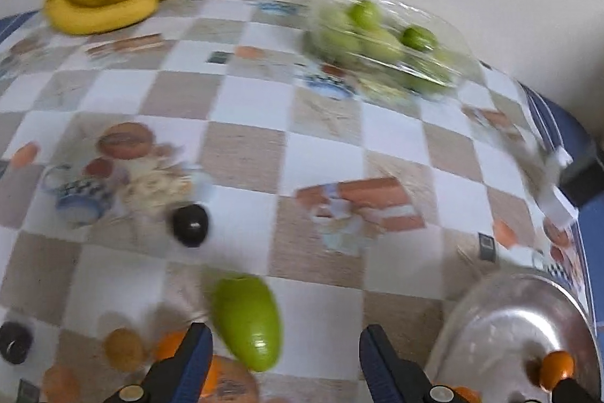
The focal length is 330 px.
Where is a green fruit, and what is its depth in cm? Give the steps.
Position in the image: (245, 314)
Edge pixels: (233, 277), (263, 370)
Span in the image = sqrt((263 - 233)^2 + (370 - 277)^2) = 98 px
Real span ≈ 5.3 cm
Distance = focal length * real span / span in the image = 330 * 5.3 / 98 = 17.8 cm
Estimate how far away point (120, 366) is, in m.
0.162
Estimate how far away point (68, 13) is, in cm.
27.0
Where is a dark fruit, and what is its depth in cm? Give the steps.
Position in the image: (189, 222)
Edge pixels: (189, 204), (189, 247)
Span in the image = 247 - 204 = 43 px
Real span ≈ 2.7 cm
Distance = focal length * real span / span in the image = 330 * 2.7 / 43 = 20.7 cm
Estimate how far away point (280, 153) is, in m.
0.252
